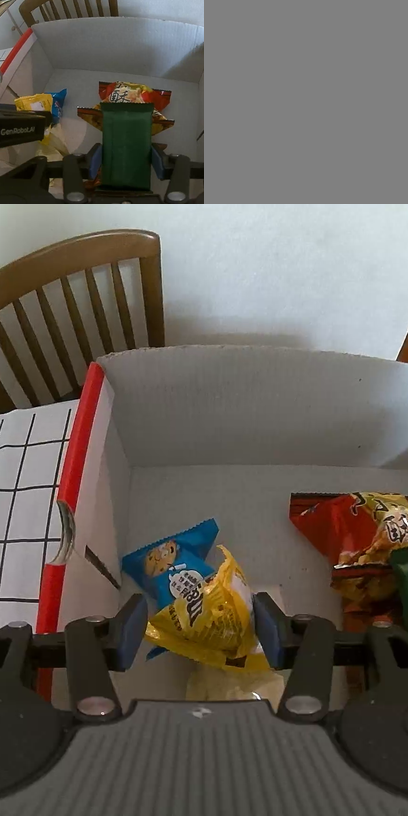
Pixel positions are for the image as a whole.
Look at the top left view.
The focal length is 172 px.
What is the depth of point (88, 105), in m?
0.267
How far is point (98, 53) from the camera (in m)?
0.257
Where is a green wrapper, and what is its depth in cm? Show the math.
Pixel: (126, 142)
Edge pixels: (125, 189), (127, 102)
Apparent span = sqrt((127 - 125)^2 + (189 - 102)^2) = 87 px
Actual span: about 7.2 cm
Distance = focal length * actual span / apparent span = 172 * 7.2 / 87 = 14.2 cm
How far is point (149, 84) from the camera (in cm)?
27.5
